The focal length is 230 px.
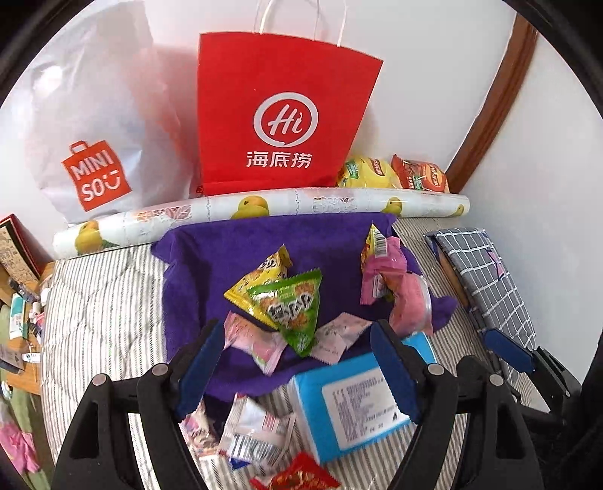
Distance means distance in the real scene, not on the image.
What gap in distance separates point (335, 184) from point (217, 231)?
22.7cm

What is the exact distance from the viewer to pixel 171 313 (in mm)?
207

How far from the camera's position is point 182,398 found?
62 millimetres

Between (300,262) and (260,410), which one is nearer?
(260,410)

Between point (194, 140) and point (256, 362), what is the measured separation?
0.33 meters

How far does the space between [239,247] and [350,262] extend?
16.1 cm

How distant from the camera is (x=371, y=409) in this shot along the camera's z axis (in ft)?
0.56

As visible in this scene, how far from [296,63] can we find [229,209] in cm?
20.7

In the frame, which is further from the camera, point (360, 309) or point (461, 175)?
point (461, 175)

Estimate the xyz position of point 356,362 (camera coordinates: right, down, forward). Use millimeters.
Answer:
(55, 93, 198)

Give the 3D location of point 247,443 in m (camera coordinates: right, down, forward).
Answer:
(-0.043, 0.157, 0.152)

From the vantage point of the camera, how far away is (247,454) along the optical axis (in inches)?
5.73

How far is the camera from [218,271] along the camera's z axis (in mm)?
288

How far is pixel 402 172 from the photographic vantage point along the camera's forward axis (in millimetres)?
483

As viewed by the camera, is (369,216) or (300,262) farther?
(369,216)

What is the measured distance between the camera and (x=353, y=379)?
18.6cm

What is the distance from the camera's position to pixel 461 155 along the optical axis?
51.5 centimetres

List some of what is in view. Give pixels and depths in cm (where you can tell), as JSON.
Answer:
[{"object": "green triangular snack packet", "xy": [292, 305], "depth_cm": 22.2}, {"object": "fruit-printed roll", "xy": [263, 207], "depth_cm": 30.4}, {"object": "red paper bag", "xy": [279, 124], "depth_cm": 26.5}, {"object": "yellow packet", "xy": [260, 279], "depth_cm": 24.6}, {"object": "purple cloth", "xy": [234, 248], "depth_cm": 30.8}, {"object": "white Miniso bag", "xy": [98, 150]}]
